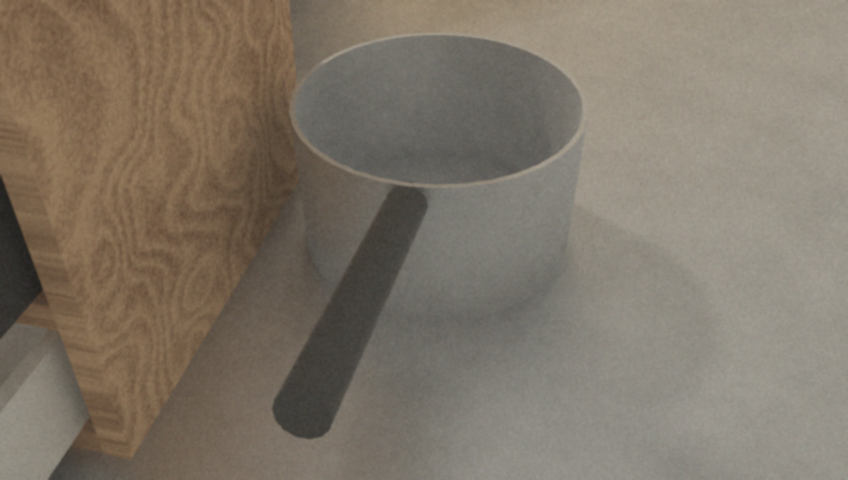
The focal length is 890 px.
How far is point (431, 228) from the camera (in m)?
0.46
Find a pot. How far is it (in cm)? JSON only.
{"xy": [464, 231], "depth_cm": 46.4}
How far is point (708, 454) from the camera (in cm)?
43.5
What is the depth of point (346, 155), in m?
0.60
